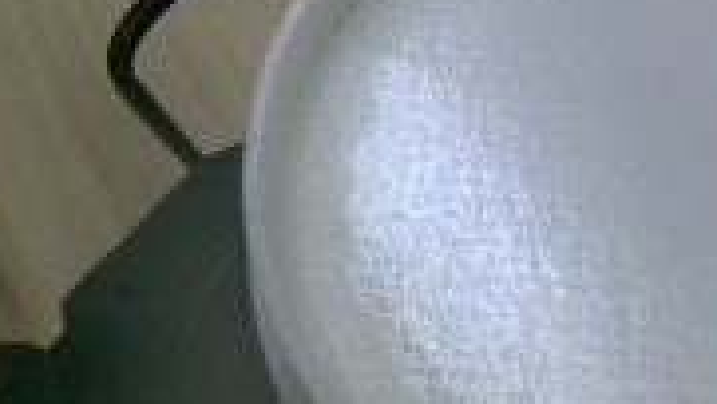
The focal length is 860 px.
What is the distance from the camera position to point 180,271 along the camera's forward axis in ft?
0.245

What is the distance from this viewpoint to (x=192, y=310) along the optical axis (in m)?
0.072

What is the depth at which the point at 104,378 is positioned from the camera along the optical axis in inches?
2.85

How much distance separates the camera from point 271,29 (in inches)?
14.89

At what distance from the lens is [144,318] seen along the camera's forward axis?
0.233 feet

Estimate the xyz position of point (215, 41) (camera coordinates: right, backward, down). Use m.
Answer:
(-0.058, -0.380, -0.069)

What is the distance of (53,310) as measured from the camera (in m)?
0.339

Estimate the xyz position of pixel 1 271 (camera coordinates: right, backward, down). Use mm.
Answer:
(-127, -349, 24)

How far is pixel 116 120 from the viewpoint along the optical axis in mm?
370

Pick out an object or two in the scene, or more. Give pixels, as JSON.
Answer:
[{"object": "top cup", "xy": [679, 192]}]

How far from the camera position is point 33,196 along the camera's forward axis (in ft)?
1.184
